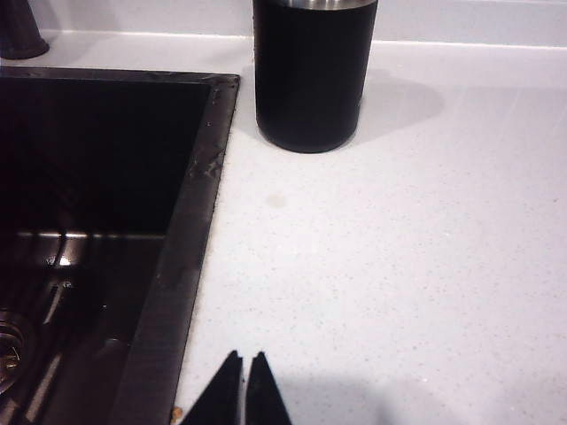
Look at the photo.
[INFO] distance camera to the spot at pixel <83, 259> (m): 0.48
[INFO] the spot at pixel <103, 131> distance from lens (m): 0.41
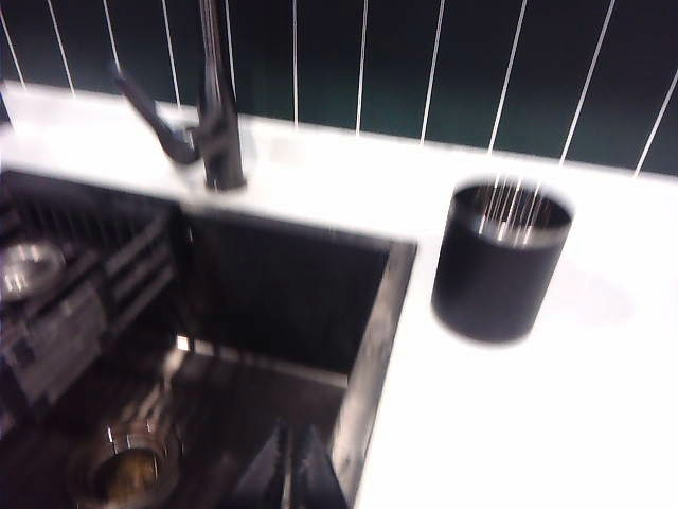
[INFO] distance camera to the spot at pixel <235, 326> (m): 0.58
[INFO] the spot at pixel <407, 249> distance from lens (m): 0.47
